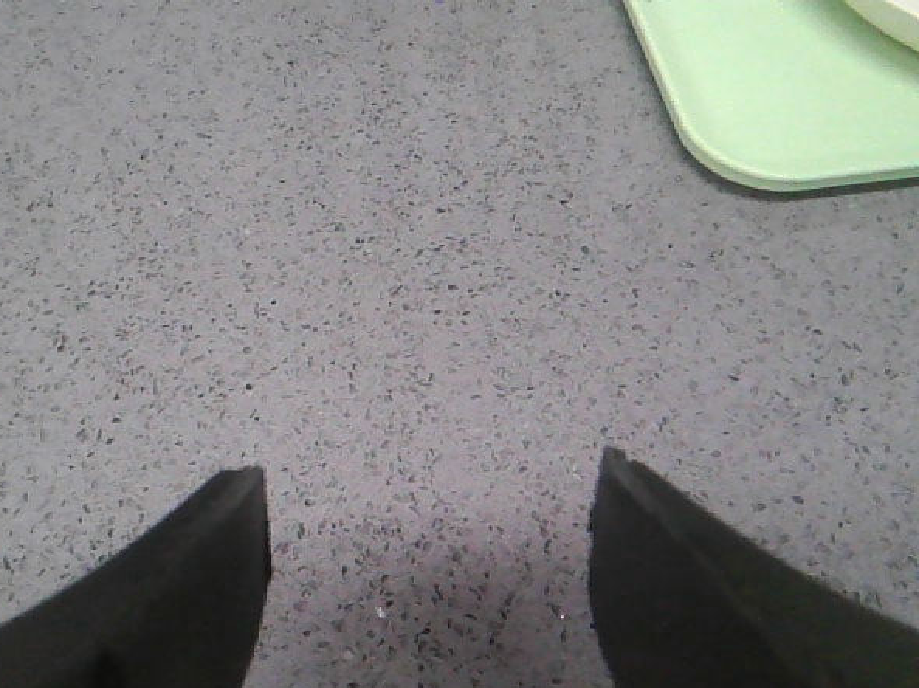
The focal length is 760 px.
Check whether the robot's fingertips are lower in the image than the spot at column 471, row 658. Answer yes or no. No.
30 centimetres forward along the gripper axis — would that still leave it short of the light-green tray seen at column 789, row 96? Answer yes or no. No.
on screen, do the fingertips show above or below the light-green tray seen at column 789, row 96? The fingertips appear below the light-green tray seen at column 789, row 96 in the photo.
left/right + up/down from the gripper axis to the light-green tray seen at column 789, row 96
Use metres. The alignment correction needed for the light-green tray seen at column 789, row 96 in the gripper frame is 0.146 metres right and 0.055 metres up.
